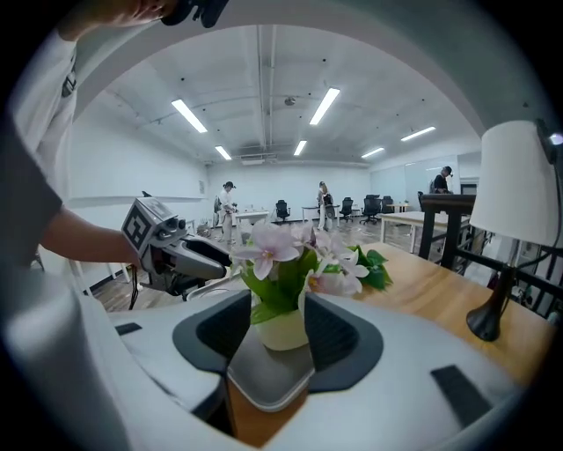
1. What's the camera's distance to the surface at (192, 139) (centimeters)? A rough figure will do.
Maybe 315 cm.
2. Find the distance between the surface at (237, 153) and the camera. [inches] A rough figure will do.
Close to 187 in.
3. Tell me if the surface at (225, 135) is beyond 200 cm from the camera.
yep
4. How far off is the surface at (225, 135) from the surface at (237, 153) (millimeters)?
It's about 1266 mm.
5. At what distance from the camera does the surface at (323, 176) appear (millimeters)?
Depth: 5289 mm.
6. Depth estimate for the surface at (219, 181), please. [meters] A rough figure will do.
Estimated at 5.22 m.
